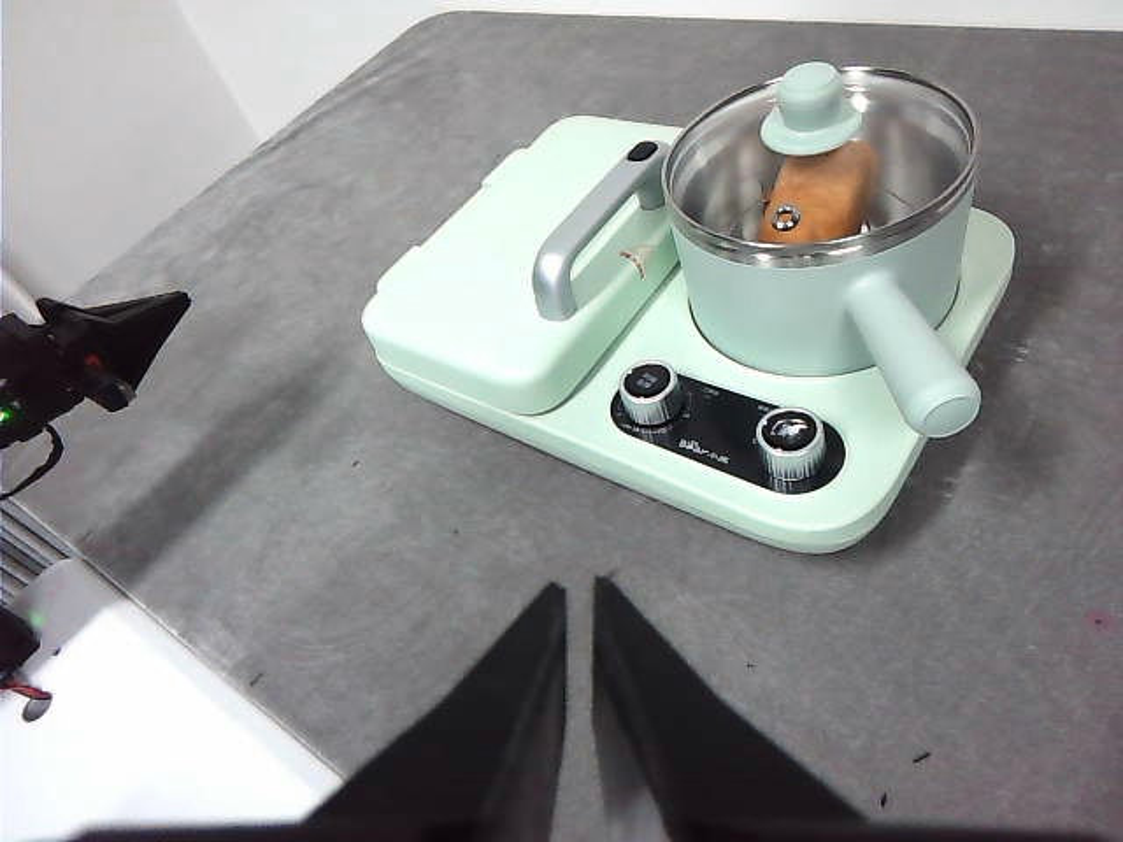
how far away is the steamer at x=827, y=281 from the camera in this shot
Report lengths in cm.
38.1 centimetres.
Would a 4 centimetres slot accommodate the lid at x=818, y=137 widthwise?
No.
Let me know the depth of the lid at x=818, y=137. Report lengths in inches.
15.2 inches.
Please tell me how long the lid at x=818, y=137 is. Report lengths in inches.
6.0 inches.
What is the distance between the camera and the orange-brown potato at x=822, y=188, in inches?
15.9 inches.
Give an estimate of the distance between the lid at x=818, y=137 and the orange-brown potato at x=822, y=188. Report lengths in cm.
2.7 centimetres.
